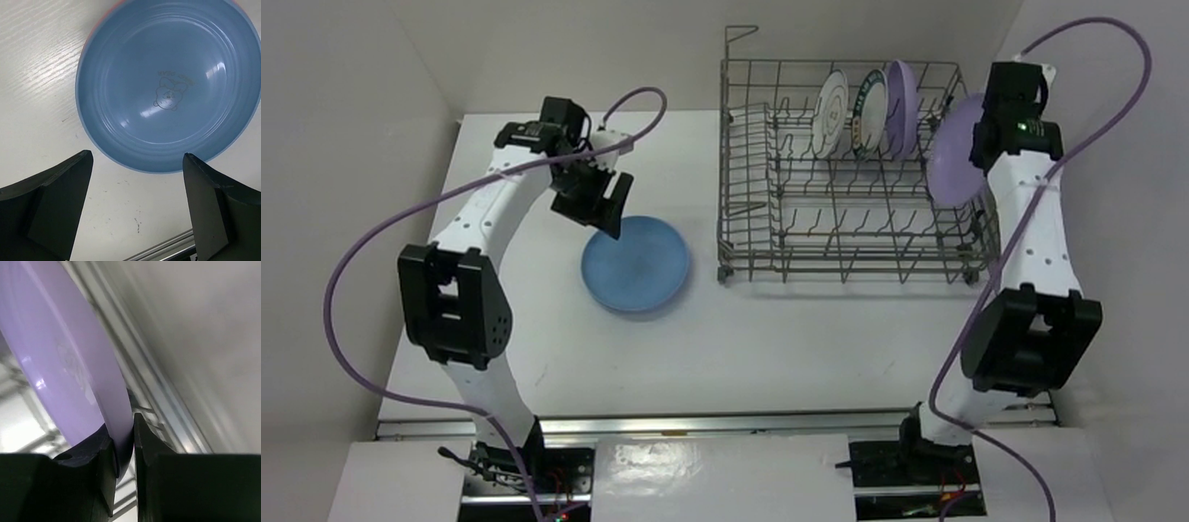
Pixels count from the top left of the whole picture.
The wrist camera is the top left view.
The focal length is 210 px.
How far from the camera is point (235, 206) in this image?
60 millimetres

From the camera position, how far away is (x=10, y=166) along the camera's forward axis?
0.296 meters

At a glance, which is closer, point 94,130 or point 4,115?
point 94,130

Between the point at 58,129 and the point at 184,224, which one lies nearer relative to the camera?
the point at 58,129

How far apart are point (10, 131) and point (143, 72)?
0.180m

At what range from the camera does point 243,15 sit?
0.193 meters

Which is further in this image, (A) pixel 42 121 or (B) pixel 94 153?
(B) pixel 94 153

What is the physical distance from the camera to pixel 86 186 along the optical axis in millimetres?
142

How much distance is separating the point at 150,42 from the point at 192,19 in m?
0.049

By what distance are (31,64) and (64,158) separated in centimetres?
12.5

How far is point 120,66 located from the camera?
0.231 metres

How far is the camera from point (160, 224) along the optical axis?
0.376 metres

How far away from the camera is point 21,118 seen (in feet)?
0.873

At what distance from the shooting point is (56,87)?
0.252 metres

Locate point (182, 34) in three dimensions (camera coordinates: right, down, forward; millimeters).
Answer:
(55, -103, 225)

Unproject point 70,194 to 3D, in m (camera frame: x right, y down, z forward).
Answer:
(-0.031, 0.033, 0.112)

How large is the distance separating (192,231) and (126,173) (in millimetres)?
193
